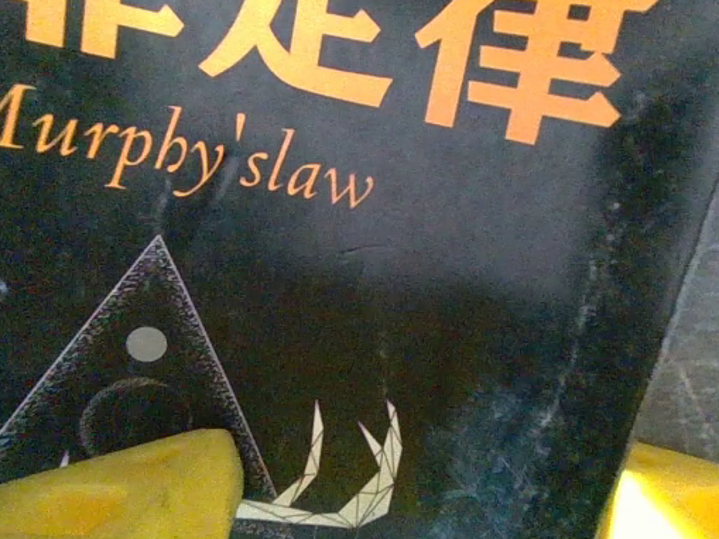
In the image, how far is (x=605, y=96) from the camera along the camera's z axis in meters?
0.071

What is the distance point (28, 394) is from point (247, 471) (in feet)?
0.118

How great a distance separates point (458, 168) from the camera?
0.253ft

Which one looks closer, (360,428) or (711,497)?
(711,497)

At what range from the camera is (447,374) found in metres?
0.084

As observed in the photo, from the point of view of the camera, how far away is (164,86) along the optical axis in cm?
7.8

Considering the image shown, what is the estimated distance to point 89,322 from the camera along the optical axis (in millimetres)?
88

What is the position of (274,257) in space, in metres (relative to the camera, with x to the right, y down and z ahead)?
(-0.013, -0.002, 0.086)

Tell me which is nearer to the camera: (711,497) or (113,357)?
(711,497)

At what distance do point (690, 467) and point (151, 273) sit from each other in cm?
8.3

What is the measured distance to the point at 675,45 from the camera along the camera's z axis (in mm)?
70

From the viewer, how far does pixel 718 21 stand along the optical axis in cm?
6.9

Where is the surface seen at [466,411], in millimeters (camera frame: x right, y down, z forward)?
(16, 21, 83)

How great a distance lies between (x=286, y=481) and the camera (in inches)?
3.67

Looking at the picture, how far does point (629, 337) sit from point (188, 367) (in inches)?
2.63

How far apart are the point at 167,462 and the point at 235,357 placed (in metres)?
0.018

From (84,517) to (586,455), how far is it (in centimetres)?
7.0

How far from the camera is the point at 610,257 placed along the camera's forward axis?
0.239ft

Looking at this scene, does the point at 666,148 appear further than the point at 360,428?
No

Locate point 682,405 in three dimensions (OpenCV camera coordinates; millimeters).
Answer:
(49, 21, 80)
